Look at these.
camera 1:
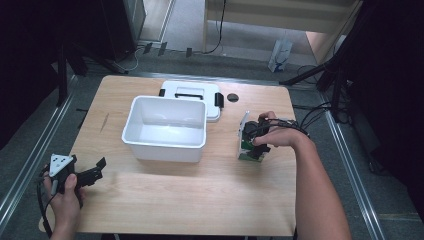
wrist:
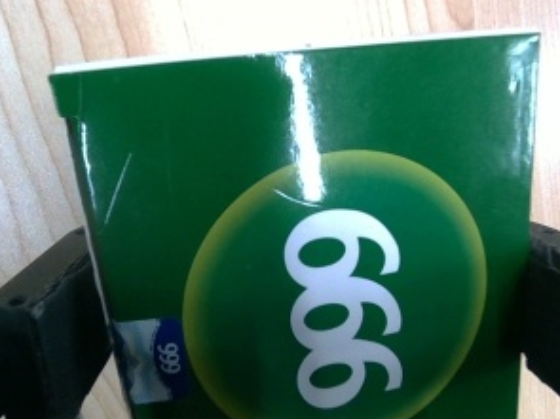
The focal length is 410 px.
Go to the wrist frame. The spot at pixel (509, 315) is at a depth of 69 millimeters.
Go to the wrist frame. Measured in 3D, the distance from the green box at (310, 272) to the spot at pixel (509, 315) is 36 millimeters.
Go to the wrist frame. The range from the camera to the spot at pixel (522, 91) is 60 millimeters.
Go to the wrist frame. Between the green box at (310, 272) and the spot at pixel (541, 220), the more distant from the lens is the spot at pixel (541, 220).
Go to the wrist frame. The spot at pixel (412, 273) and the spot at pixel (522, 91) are 32 millimeters apart.
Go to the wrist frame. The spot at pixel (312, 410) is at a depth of 72 millimeters.
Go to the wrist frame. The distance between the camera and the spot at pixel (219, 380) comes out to 68 millimeters.
